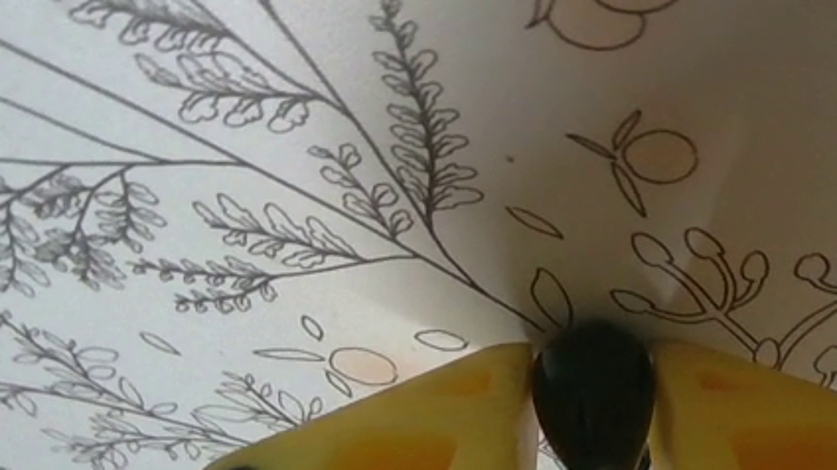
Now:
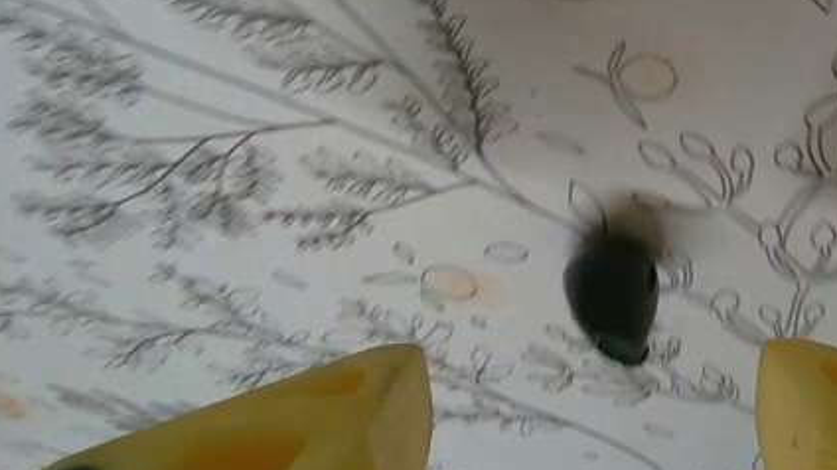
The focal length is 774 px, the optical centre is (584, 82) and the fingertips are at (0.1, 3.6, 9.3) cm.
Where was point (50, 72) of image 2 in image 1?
out of view
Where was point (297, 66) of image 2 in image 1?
[202, 89]
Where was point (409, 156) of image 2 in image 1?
[336, 217]
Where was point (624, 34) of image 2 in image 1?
[642, 101]
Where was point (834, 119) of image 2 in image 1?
out of view
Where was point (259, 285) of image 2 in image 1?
[119, 346]
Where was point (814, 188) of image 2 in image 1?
[833, 307]
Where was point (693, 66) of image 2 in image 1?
[722, 150]
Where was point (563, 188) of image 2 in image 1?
[527, 276]
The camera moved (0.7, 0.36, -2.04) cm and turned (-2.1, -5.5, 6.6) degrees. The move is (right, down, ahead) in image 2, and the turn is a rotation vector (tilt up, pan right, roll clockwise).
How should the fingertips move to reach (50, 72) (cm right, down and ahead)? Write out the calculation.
In image 1: out of view, so can't triangulate
Depth: about 10.0 cm
Right of the camera = (x - centre x) * depth / focal length = (50 - 584) * 10.0 / 774 = -6.9 cm
Down from the camera = (y - centre y) * depth / focal length = (72 - 82) * 10.0 / 774 = -0.1 cm
Offset = (right, down, depth) - fingertips = (-6.9, -0.1, 10.0) - (0.1, 3.6, 9.3) = (-7.0, -3.7, 0.7) cm
Between the fingers? no
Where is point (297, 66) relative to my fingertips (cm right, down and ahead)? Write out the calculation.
In image 1: (202, 89)
Lens distortion: small
Without the rotation = (202, 89) rotated by (2.1, 5.5, -6.6) degrees = (292, 99)
Shift in y = 99 - 66 = 33 px
Pixels from centre = 99 - 82 = 17 px
Depth = (focal length * move down - pixels from centre * move ahead) / shift = (774 * 0.36 - 17 * (-2.04)) / 33 = (278.64 - (-34.68)) / 33 = 313.32 / 33 = 9.5 cm
Right of the camera = (x - centre x) * depth / focal length = (297 - 584) * 9.5 / 774 = -3.5 cm
Down from the camera = (y - centre y) * depth / focal length = (66 - 82) * 9.5 / 774 = -0.2 cm
Offset = (right, down, depth) - fingertips = (-3.5, -0.2, 9.5) - (0.1, 3.6, 9.3) = (-3.6, -3.8, 0.2) cm
Between the fingers? no
